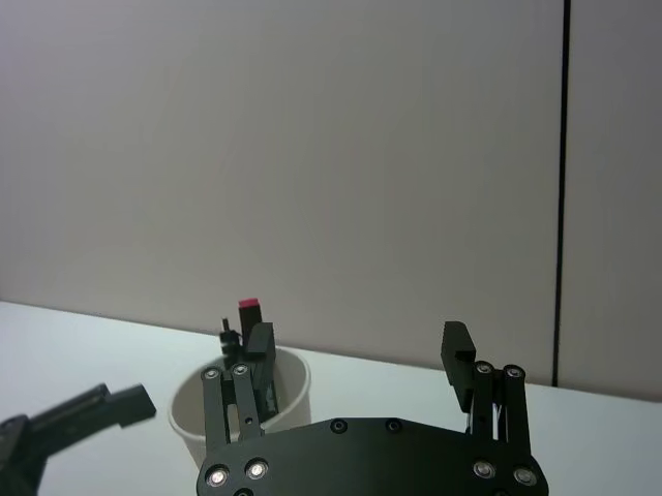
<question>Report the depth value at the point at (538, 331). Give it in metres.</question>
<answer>0.363 m.</answer>
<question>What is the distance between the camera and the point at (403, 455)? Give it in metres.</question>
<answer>0.114 m.</answer>
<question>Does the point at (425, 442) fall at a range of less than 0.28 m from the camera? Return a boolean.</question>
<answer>True</answer>
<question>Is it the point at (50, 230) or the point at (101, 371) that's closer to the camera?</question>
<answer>The point at (101, 371).</answer>
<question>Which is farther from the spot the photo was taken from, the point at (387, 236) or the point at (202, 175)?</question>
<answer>The point at (202, 175).</answer>
